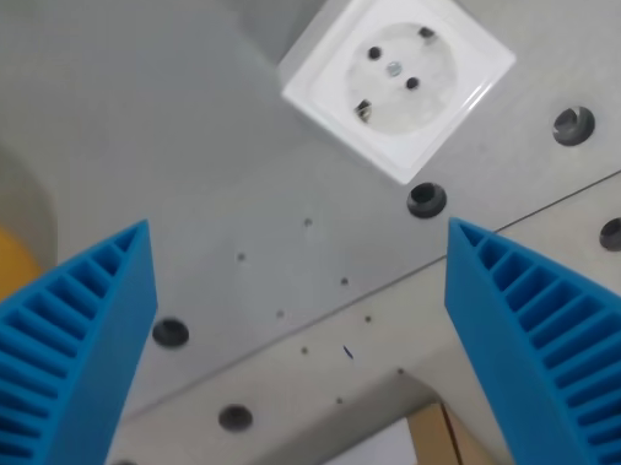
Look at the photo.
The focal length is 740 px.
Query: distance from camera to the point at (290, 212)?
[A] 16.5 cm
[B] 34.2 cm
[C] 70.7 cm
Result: [B] 34.2 cm
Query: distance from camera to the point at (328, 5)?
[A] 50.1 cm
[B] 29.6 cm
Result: [B] 29.6 cm
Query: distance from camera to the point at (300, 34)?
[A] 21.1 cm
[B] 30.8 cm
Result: [B] 30.8 cm
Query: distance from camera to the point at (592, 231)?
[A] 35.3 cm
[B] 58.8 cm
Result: [A] 35.3 cm
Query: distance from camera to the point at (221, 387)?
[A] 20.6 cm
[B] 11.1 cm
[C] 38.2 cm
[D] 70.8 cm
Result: [C] 38.2 cm
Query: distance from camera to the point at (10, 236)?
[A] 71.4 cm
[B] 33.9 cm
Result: [B] 33.9 cm
